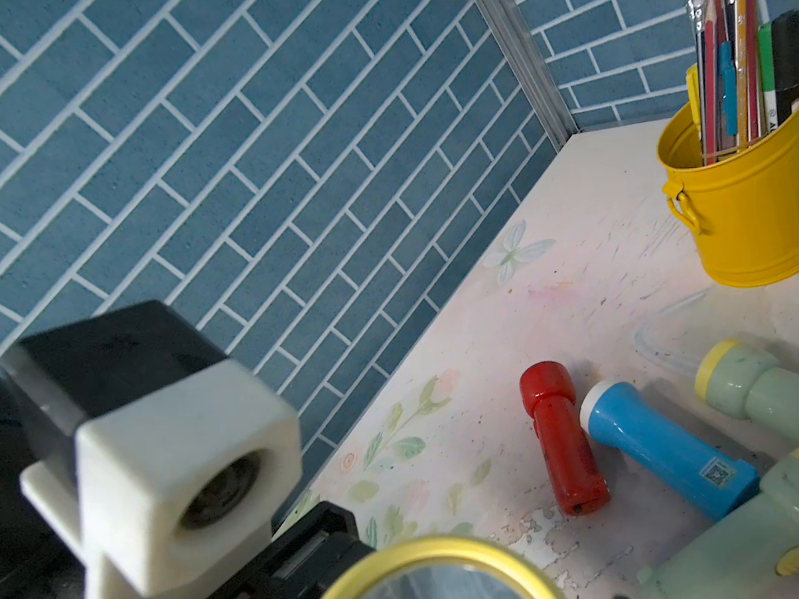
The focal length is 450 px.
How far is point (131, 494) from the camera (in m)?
0.08
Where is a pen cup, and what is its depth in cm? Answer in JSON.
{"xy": [752, 204], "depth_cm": 30.4}
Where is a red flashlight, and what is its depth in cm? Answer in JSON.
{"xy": [548, 392], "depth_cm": 37.3}
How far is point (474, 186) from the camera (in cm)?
68.9
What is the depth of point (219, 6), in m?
0.48
